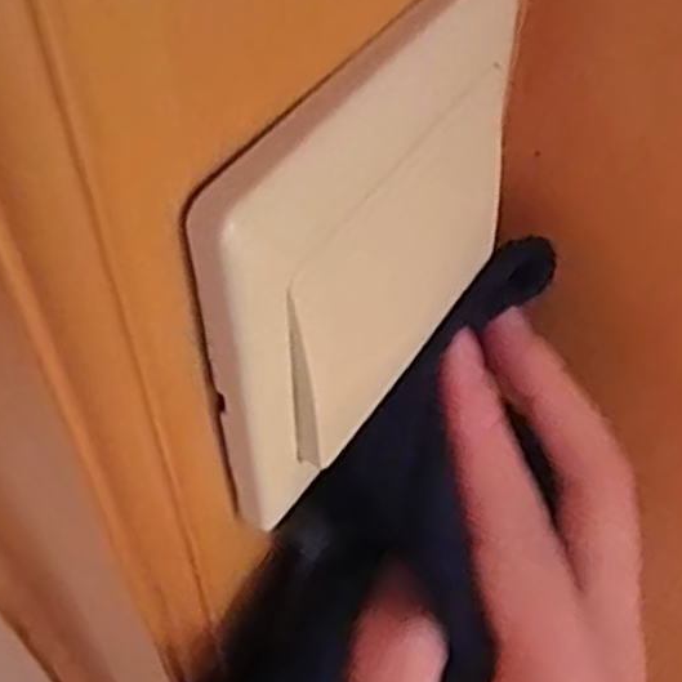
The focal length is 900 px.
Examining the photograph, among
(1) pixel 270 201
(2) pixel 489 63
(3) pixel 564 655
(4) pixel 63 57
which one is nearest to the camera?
(4) pixel 63 57

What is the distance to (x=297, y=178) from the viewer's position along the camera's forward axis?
4.87 inches

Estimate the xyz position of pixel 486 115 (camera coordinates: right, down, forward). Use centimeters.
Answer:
(2.8, -4.3, 17.0)

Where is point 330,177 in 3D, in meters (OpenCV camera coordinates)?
(-0.001, -0.024, 0.130)

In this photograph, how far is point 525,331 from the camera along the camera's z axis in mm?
207

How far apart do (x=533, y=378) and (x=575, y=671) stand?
0.06m

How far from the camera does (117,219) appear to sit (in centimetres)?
10.5

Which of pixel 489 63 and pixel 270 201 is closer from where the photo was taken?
pixel 270 201

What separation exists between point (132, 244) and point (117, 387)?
0.082ft

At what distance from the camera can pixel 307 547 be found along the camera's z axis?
0.673 ft

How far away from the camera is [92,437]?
0.13 m

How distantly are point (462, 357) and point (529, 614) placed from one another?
56 millimetres

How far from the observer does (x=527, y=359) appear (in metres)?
0.20

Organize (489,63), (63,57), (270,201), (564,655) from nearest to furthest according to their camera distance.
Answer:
1. (63,57)
2. (270,201)
3. (489,63)
4. (564,655)

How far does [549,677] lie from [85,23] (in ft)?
0.53

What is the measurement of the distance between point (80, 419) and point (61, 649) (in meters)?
0.17

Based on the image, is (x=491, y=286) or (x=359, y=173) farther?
(x=491, y=286)

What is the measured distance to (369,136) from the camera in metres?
0.14

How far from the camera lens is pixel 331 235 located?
136 mm

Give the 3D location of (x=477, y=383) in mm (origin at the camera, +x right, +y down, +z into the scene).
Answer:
(29, 9, 191)

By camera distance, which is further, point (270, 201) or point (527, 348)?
point (527, 348)

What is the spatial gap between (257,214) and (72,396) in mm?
35

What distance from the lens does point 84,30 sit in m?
0.09
